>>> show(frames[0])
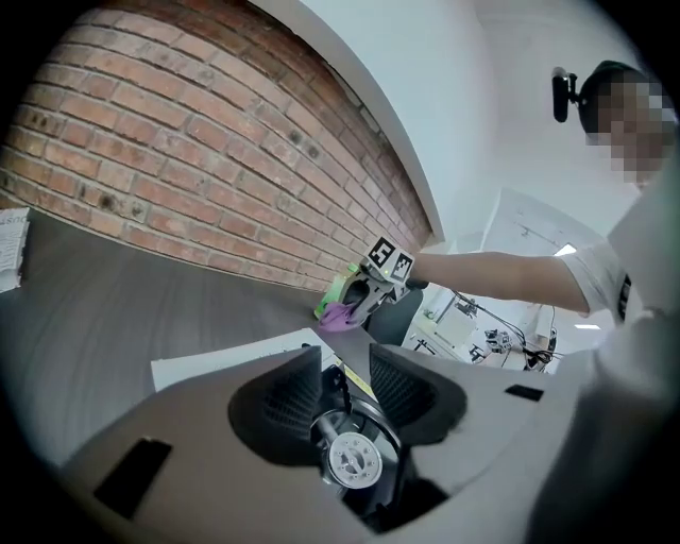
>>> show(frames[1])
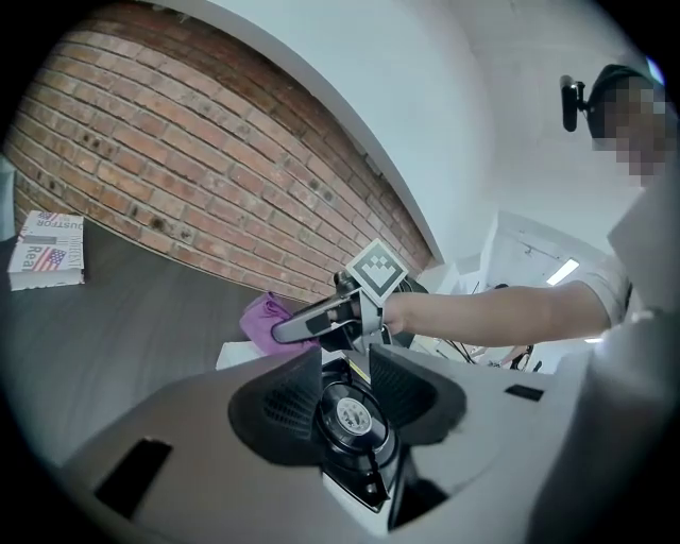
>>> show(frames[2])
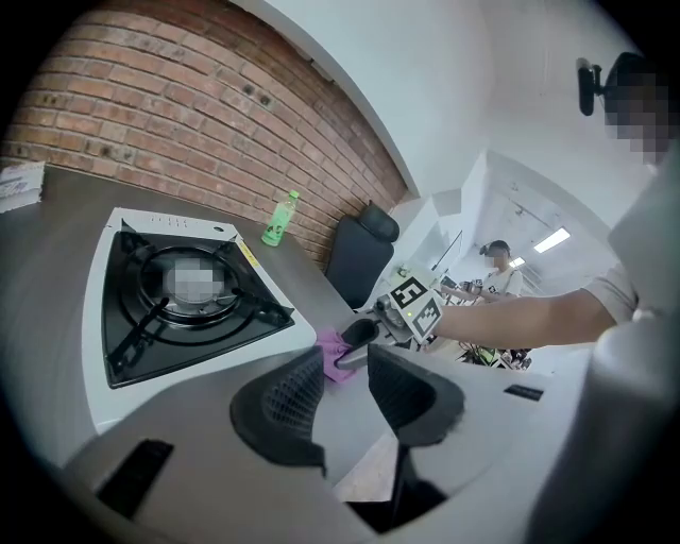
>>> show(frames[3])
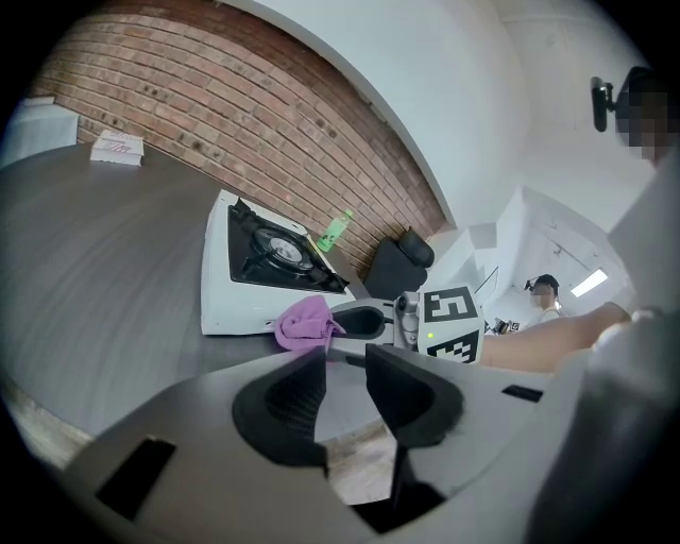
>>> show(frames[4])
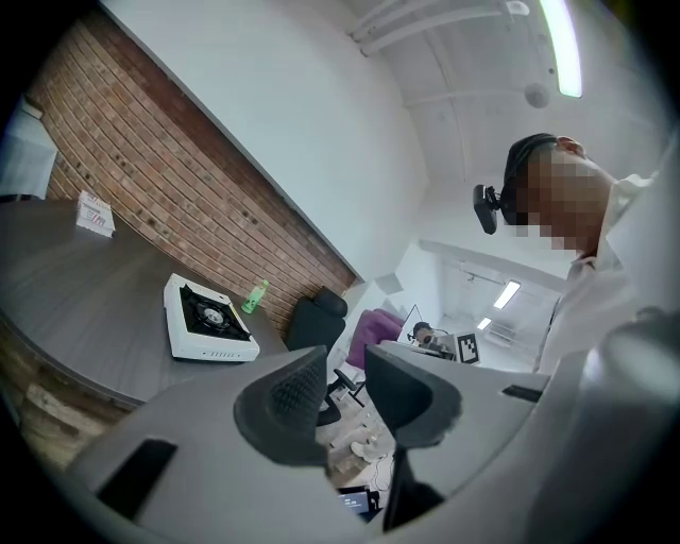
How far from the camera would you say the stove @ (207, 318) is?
39.2 centimeters

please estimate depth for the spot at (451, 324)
467.8 centimeters

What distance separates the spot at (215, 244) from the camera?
77.0 centimeters

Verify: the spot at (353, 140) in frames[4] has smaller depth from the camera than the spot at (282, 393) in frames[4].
no

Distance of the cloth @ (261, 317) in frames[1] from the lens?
19.2 centimeters

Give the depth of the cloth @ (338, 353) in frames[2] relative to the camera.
22.7 centimeters

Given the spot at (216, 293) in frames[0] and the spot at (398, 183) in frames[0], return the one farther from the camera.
the spot at (398, 183) in frames[0]

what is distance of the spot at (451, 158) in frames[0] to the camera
62.1 centimeters

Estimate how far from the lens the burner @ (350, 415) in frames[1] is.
20.9 centimeters

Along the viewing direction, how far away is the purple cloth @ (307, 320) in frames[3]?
17.3 centimeters

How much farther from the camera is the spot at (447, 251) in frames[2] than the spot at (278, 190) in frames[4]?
107.1 centimeters

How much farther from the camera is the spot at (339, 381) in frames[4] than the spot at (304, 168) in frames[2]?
48.9 centimeters

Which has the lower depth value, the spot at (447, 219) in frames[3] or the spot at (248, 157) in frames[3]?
the spot at (248, 157) in frames[3]

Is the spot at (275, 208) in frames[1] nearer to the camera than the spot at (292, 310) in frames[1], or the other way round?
the spot at (275, 208) in frames[1]

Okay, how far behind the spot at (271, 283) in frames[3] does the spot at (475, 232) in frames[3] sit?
87.3 centimeters

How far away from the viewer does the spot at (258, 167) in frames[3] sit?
57.6 centimeters

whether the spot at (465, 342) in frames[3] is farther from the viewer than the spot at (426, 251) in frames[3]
no

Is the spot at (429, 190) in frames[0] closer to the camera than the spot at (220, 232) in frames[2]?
no

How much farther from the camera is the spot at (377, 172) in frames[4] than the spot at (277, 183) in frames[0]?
83.4 centimeters

